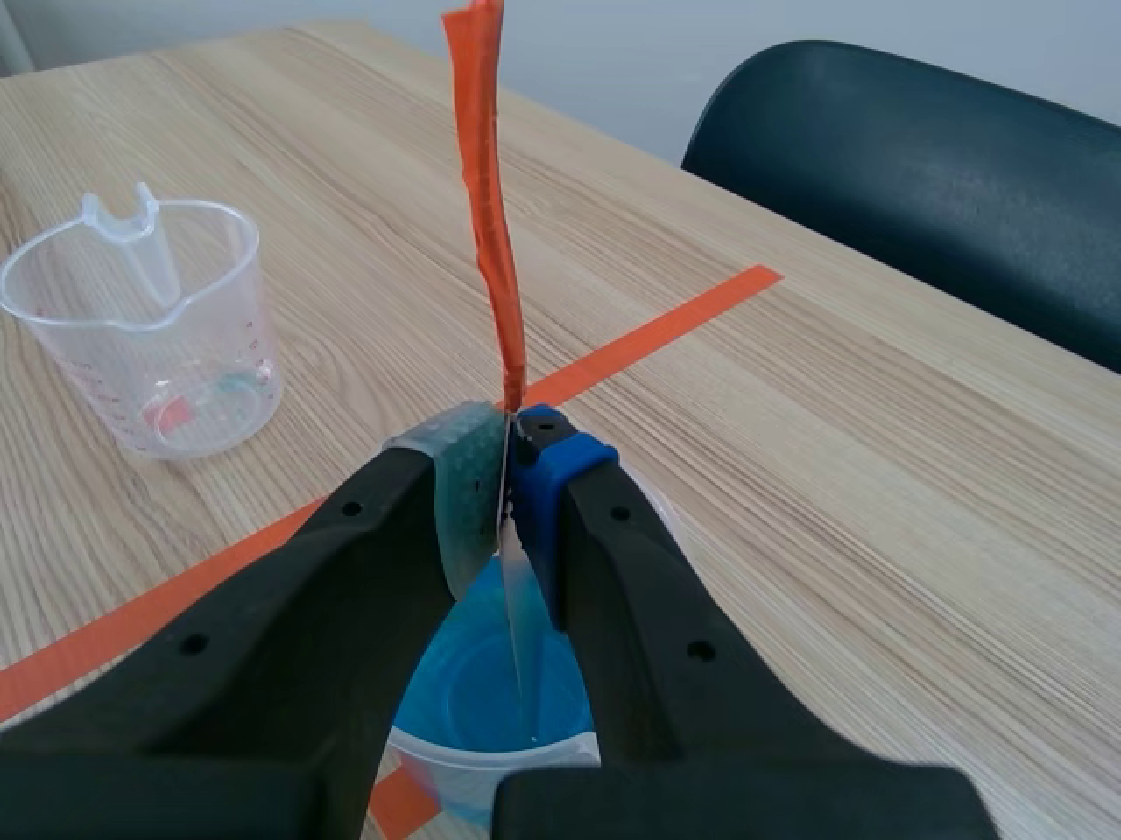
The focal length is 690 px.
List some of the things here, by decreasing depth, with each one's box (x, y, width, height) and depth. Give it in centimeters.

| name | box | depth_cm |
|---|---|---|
| dark green chair | [683, 42, 438, 329] | 42.7 |
| clear plastic measuring cup | [0, 184, 282, 274] | 33.5 |
| orange tape strip | [0, 266, 781, 574] | 21.1 |

